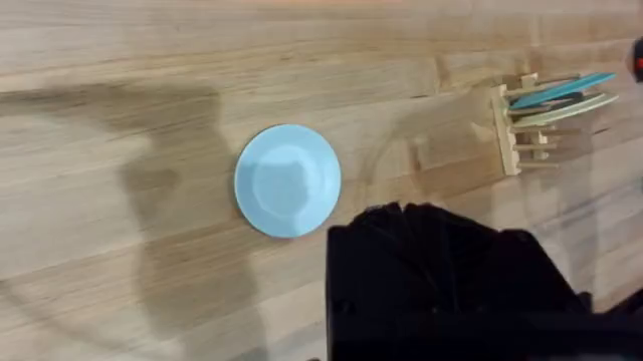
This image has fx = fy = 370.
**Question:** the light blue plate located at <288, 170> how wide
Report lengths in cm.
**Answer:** Roughly 11.4 cm.

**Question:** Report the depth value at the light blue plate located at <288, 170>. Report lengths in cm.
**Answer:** The camera is 37.2 cm from the light blue plate located at <288, 170>.

